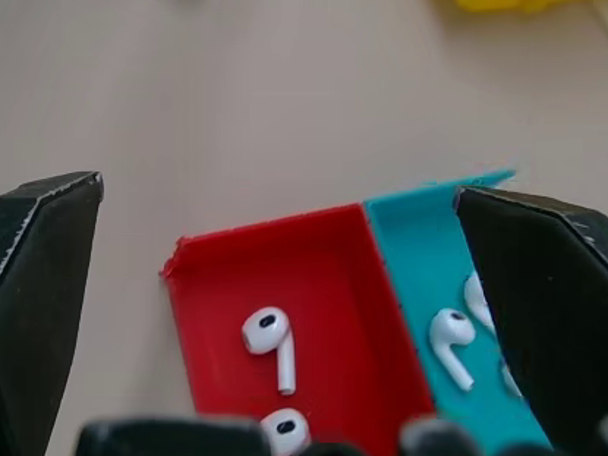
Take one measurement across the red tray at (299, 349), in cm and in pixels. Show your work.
Physical size ≈ 7.7 cm
Endpoints: (189, 376), (403, 325)
Apparent size = √((403 - 189)² + (376 - 325)²) = 220 px
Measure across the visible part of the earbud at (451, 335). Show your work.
Physical size ≈ 2.4 cm
Endpoints: (450, 375), (453, 310)
Apparent size = √((453 - 450)² + (375 - 310)²) = 65 px
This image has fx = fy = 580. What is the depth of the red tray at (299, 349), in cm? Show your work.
Distance = focal length × physical size / apparent size = 580 × 7.7 / 220 = 20.3 cm
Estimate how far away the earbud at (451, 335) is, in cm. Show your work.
Distance = focal length × physical size / apparent size = 580 × 2.4 / 65 = 21.4 cm
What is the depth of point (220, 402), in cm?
19.8
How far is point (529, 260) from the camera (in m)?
0.080
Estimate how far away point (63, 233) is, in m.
0.080
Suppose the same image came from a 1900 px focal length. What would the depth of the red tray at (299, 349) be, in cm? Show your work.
Distance = focal length × physical size / apparent size = 1900 × 7.7 / 220 = 66.5 cm
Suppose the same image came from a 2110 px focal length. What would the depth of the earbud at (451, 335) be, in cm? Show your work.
Distance = focal length × physical size / apparent size = 2110 × 2.4 / 65 = 77.9 cm
